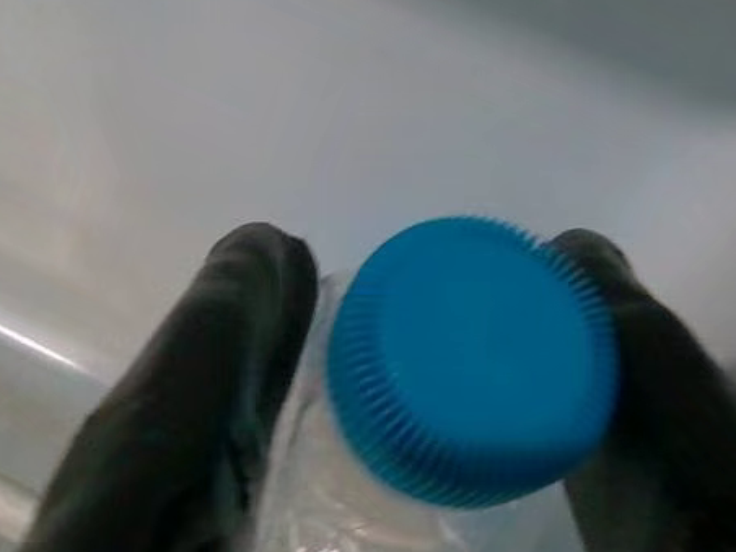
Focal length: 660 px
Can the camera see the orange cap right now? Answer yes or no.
No.
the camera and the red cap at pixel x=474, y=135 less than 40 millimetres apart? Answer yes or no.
Not in the image.
